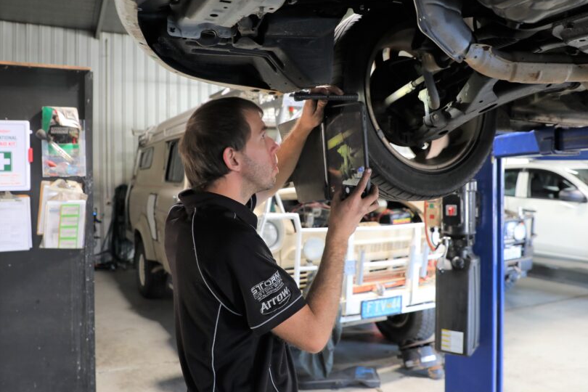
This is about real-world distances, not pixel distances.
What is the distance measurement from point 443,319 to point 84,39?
8426mm

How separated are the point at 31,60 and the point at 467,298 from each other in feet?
28.2

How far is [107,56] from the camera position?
8.86 meters

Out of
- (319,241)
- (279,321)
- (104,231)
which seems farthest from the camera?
(104,231)

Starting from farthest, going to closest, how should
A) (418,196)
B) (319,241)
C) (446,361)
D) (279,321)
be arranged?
(319,241) > (446,361) > (418,196) > (279,321)

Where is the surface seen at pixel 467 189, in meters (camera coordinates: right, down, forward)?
(0.77, -0.03, 2.27)

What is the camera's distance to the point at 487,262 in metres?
2.42

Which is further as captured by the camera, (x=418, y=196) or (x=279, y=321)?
(x=418, y=196)

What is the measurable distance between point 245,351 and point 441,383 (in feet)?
9.43

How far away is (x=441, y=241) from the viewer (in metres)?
2.44

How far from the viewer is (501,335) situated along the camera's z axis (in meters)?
2.48

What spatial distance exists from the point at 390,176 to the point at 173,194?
10.4ft

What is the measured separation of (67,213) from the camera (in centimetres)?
269

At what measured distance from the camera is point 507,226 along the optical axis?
5331 millimetres

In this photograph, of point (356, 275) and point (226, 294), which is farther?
point (356, 275)

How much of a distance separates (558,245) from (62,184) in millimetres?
6213

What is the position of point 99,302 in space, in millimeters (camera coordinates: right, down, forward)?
(-2285, 1246, 5914)

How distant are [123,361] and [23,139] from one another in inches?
84.9

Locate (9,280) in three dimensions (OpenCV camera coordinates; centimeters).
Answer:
(-151, 45, 266)

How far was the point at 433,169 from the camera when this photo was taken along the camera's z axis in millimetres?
1908

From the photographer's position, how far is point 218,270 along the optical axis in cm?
132

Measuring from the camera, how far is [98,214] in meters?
8.48

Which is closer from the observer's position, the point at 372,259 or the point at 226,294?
the point at 226,294
